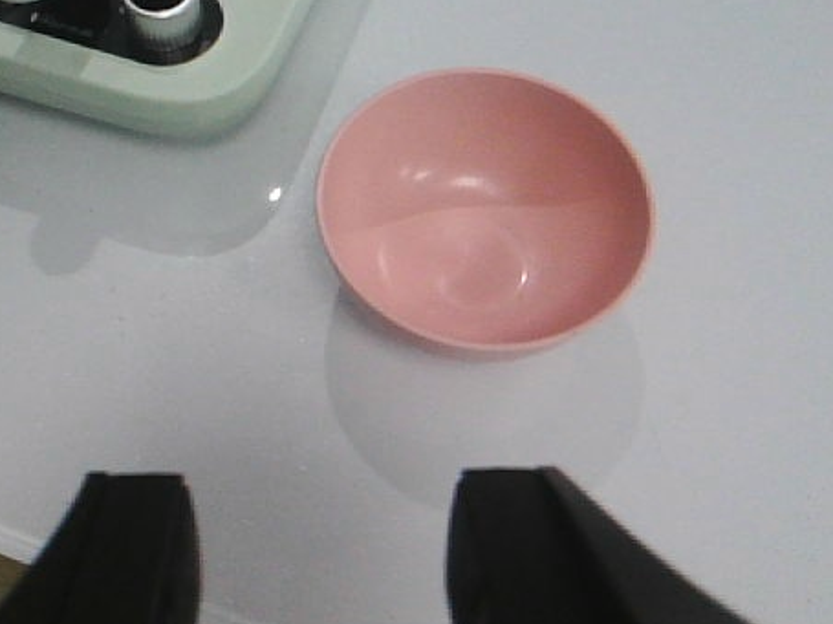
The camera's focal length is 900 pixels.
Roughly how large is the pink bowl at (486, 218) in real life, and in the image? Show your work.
Physical size ≈ 13.1 cm
Edges: (319, 210), (652, 210)
Size in pixels = 652 - 319 = 333 px
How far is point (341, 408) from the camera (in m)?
0.384
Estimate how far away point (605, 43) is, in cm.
47.5
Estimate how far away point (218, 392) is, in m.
0.386
